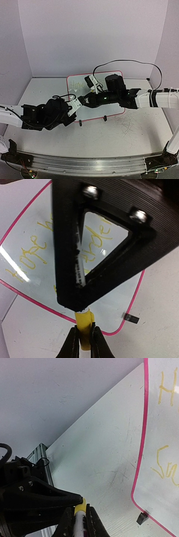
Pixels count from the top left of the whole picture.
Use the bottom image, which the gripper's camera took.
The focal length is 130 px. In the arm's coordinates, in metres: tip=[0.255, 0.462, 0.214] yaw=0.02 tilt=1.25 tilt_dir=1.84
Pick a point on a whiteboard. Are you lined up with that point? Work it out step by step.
Whiteboard: at (164, 504)
Where the gripper would land, going straight down: (81, 512)
Gap right in the image ≈ 0.063 m
Gap up in the image ≈ 0.015 m
Image right, in the arm's axes = (cos(yaw), sin(yaw)) = (cos(0.02), sin(0.02)) = (1.000, 0.020)
Image up, in the arm's axes = (-sin(yaw), cos(yaw)) = (-0.020, 1.000)
Move = gap right * image right + gap up * image up = 0.063 * (1.000, 0.020) + 0.015 * (-0.020, 1.000) = (0.063, 0.016) m
Target = tip + move = (0.255, 0.462) + (0.063, 0.016) = (0.318, 0.478) m
Distance to move = sqrt(0.063^2 + 0.016^2) = 0.065 m
Lined up (within 0.02 m)? 0.065 >= 0.02, so no
